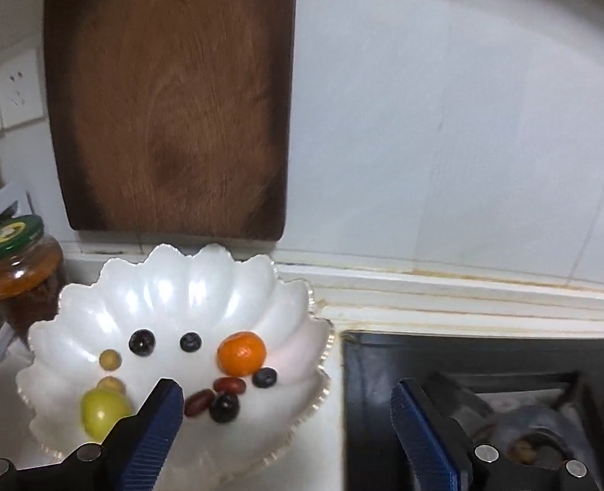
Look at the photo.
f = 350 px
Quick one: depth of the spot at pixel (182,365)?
30.9 centimetres
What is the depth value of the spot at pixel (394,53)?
27.8 centimetres
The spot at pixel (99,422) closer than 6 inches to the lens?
nope
